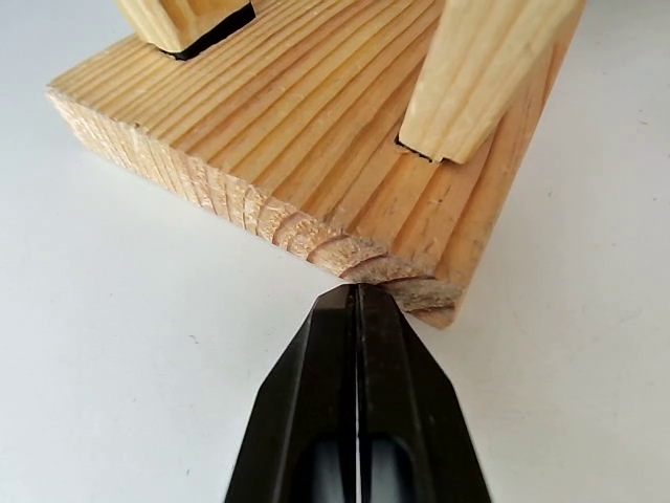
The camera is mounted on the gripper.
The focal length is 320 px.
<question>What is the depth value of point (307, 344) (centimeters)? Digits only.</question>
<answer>6.6</answer>
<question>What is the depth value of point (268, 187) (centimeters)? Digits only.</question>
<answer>8.9</answer>
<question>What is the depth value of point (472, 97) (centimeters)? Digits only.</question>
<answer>7.4</answer>
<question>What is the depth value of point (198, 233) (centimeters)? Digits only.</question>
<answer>11.9</answer>
